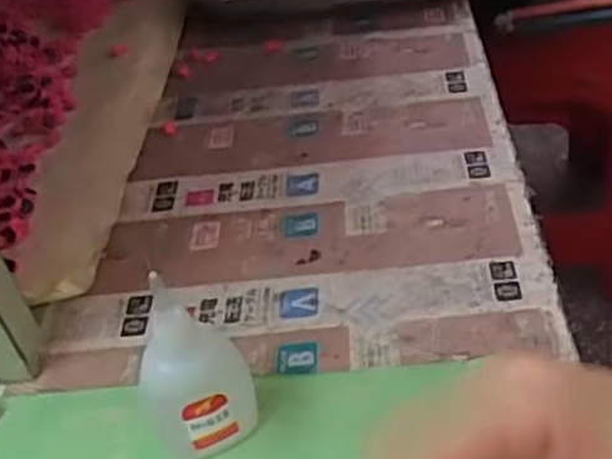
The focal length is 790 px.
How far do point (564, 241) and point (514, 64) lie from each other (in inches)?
13.65

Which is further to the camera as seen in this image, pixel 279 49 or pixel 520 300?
pixel 279 49

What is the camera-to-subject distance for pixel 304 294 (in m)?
0.411

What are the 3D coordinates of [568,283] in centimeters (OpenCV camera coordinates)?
(45.8, 9.4, 134.6)

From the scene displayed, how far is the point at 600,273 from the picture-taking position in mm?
1339

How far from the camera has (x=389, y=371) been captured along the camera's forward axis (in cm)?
36.4

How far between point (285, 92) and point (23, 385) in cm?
27.2

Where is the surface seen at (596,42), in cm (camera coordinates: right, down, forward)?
(40.1, -25.9, 105.1)

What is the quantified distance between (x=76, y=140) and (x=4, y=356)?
19.3 centimetres

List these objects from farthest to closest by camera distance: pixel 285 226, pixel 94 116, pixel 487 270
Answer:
pixel 94 116, pixel 285 226, pixel 487 270

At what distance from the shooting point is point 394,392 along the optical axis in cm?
35.6

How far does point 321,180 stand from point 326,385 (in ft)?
0.503

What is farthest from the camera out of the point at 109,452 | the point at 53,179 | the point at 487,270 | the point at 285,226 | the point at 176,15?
the point at 176,15

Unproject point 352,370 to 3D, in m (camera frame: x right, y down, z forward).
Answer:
(0.022, 0.065, 0.370)

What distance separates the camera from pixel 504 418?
0.196 metres

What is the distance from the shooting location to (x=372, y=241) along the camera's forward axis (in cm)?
43.4

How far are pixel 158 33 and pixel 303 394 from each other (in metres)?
0.376

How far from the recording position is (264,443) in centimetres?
35.0

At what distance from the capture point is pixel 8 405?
0.385m

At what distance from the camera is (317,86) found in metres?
0.564

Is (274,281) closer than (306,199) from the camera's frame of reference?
Yes

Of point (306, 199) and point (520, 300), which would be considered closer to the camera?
point (520, 300)

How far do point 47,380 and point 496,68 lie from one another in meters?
0.856
